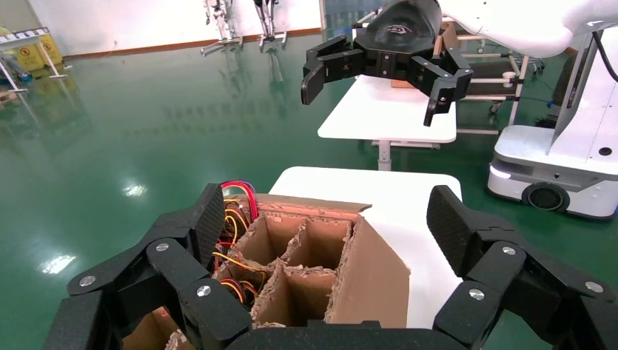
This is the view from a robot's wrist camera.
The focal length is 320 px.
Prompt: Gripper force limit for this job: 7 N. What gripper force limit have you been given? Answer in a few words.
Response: 7 N

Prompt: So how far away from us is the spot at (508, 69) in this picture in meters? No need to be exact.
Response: It's roughly 2.1 m from the lens.

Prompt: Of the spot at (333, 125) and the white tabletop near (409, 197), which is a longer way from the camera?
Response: The spot at (333, 125), by depth.

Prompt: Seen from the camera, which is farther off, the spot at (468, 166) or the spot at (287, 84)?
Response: The spot at (287, 84) lies farther out.

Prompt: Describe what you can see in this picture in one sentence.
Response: A black gripper is open over a cardboard box with compartments and colourful wires, with white tables, another robot arm and a wheeled white base behind it in a large room.

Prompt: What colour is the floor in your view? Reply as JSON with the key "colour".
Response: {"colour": "green"}

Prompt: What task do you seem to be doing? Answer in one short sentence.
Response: I seem to be reaching for something in a divided cardboard box that has wires in it.

